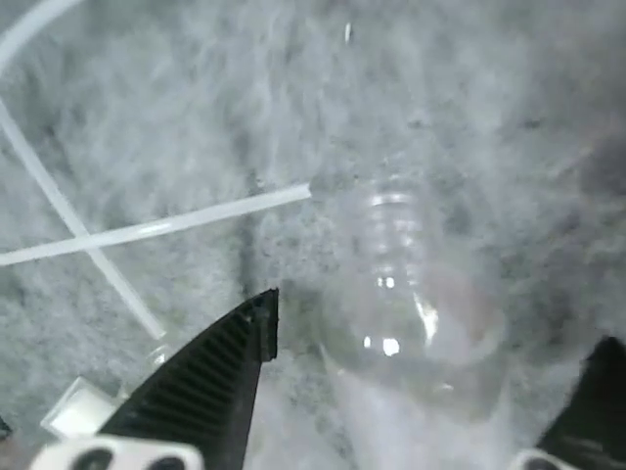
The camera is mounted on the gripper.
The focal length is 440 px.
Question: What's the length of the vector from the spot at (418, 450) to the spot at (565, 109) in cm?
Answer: Approximately 11.9 cm.

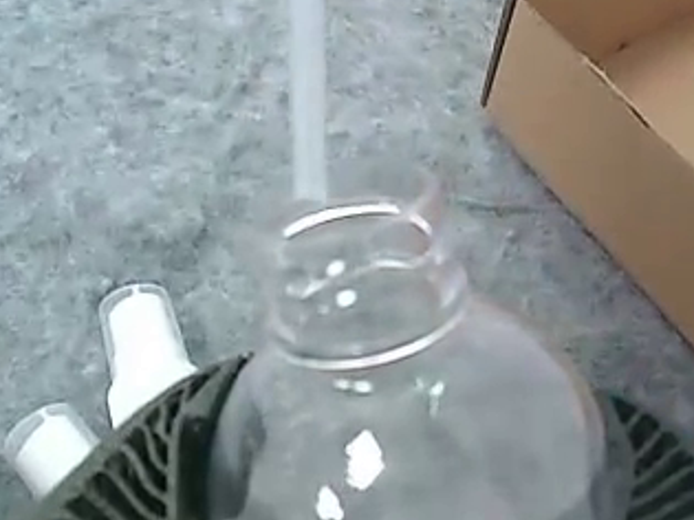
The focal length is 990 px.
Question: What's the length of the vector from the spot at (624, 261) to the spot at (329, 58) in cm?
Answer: Approximately 10.8 cm.

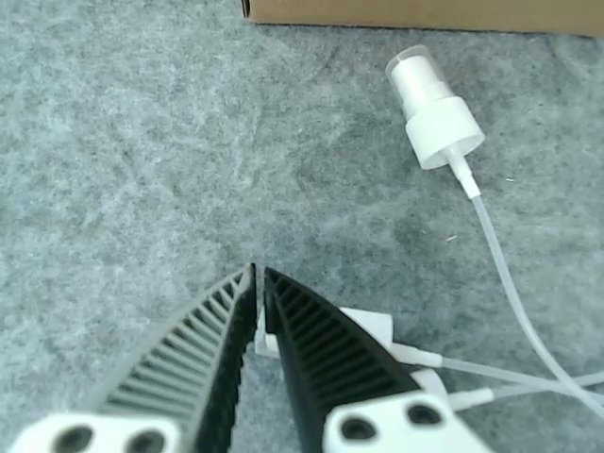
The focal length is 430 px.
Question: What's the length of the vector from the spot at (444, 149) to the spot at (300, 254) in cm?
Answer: Approximately 6.7 cm.

